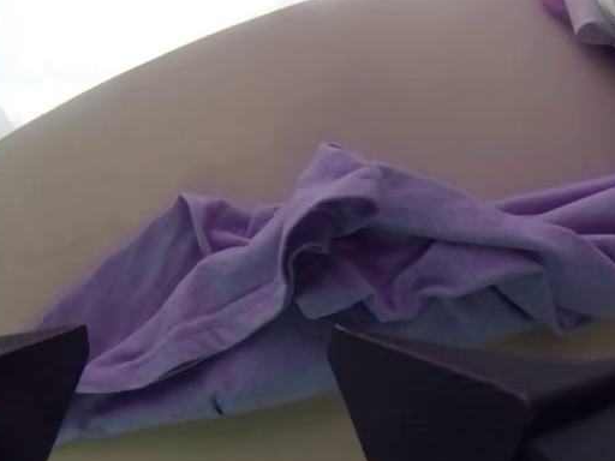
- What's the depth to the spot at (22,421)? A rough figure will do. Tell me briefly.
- Measured from the camera, the spot at (22,421) is 6 cm away.
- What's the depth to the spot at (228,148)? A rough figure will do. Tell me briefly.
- Measured from the camera, the spot at (228,148) is 30 cm away.
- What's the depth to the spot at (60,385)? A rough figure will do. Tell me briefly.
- Measured from the camera, the spot at (60,385) is 8 cm away.
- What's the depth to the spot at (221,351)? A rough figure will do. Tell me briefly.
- Measured from the camera, the spot at (221,351) is 21 cm away.
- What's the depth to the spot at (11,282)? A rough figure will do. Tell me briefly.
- Measured from the camera, the spot at (11,282) is 24 cm away.
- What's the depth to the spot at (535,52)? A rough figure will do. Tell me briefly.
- Measured from the camera, the spot at (535,52) is 40 cm away.
